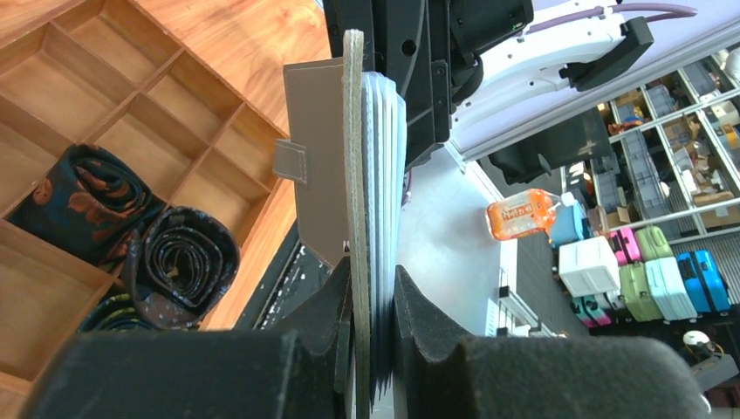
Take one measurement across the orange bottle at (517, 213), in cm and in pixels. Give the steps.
Physical span ≈ 17.2 cm
Edges: (486, 218), (560, 208)
Apparent span = √((560 − 486)² + (218 − 208)²) = 75 px
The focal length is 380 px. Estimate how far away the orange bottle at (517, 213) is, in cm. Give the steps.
Depth = focal length × physical span / apparent span = 380 × 17.2 / 75 = 87.1 cm
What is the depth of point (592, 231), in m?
4.156
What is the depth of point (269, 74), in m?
0.568
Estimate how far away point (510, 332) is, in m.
0.879
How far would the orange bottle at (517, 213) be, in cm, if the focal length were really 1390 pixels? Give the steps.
Depth = focal length × physical span / apparent span = 1390 × 17.2 / 75 = 318.8 cm
